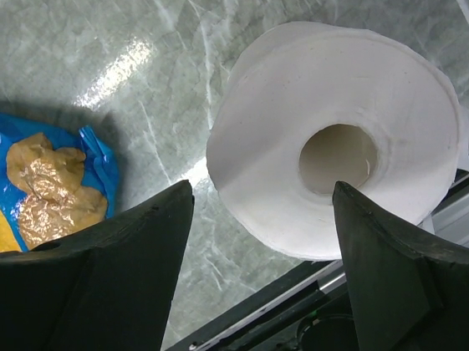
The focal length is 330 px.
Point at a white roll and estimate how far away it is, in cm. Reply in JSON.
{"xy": [328, 104], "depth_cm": 13.4}
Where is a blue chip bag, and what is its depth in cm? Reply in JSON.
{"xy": [101, 173], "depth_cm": 22.5}
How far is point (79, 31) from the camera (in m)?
0.210
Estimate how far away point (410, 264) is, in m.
0.064
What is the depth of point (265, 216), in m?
0.152
